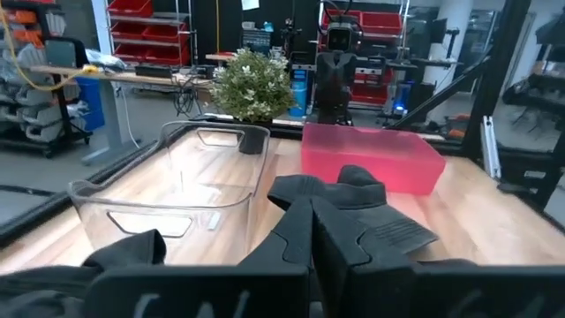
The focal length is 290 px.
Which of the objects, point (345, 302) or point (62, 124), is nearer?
point (345, 302)

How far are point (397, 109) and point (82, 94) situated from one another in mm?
4480

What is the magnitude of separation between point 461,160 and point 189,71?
7.277 feet

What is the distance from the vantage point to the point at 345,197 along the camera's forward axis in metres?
0.352

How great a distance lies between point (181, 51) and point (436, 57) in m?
3.858

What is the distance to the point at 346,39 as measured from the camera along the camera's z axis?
22.07 inches

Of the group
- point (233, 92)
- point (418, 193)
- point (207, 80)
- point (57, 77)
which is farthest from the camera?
point (57, 77)

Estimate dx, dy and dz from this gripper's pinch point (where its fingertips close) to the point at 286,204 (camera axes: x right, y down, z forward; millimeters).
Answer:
(-8, 34, 245)

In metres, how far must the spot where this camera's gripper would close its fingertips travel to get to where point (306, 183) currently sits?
0.257

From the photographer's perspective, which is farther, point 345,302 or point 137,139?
point 137,139

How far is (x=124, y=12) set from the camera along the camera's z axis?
241.4 cm

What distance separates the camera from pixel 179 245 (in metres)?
0.358

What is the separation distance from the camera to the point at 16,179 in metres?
2.283

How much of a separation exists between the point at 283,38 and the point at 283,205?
5.235 metres

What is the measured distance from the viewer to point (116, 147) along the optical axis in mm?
2944

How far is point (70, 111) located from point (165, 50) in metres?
1.426

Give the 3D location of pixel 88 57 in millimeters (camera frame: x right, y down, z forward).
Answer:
(-1675, -884, 2414)

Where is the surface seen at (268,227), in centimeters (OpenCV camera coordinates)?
(-2.3, 9.3, 40.3)

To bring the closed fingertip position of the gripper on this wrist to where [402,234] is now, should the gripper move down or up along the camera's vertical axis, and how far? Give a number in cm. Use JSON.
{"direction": "down", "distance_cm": 6.5}

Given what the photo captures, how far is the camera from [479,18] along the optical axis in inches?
167.16

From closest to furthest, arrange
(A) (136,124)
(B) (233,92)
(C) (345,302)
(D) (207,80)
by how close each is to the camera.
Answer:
(C) (345,302) < (B) (233,92) < (D) (207,80) < (A) (136,124)

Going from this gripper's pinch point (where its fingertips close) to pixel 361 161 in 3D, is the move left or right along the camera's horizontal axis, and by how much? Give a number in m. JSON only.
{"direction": "right", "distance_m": 0.121}

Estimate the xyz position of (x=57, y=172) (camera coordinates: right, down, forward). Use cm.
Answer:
(-197.0, 9.8, 245.1)

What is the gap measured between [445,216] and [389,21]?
534.2 centimetres

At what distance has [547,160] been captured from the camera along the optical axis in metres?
0.705

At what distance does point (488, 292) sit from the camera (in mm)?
34

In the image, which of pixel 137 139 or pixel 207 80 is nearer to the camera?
pixel 207 80
